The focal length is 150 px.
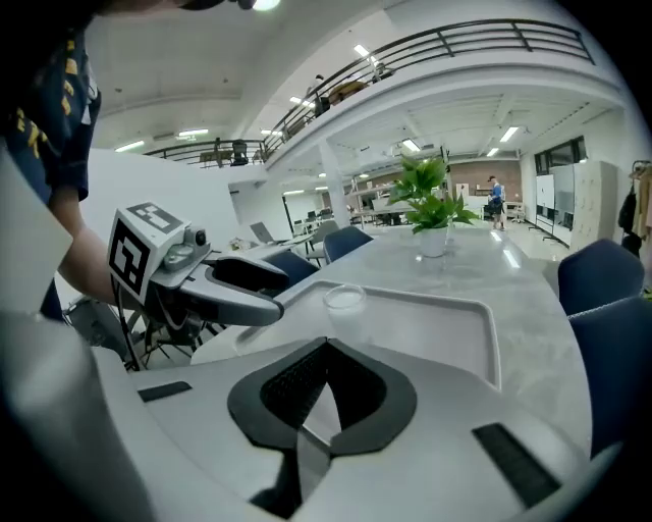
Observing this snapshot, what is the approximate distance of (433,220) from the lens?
40.7cm

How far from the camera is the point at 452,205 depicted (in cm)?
36.6

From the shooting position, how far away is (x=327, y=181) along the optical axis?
302.1 centimetres

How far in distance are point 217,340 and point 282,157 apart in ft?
14.698

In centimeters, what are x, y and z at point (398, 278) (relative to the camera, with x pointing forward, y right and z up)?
(38.4, 19.0, -4.5)

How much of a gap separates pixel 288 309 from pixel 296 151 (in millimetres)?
3965

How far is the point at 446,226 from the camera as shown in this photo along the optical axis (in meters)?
0.399

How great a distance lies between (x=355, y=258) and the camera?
62.1 cm

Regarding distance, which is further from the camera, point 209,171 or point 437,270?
point 209,171

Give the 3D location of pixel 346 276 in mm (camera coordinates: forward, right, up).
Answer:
(470, 61, -47)

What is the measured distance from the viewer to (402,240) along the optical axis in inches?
27.91

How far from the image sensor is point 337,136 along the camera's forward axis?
8.381 ft

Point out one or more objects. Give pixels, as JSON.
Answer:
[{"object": "cup", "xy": [344, 298]}, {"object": "dish", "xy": [495, 342]}]

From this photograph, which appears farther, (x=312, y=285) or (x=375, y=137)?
(x=375, y=137)

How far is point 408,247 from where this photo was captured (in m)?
0.594

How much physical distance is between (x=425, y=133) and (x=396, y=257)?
4313 mm

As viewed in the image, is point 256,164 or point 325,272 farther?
point 256,164

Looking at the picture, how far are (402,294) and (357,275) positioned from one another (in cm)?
20.2
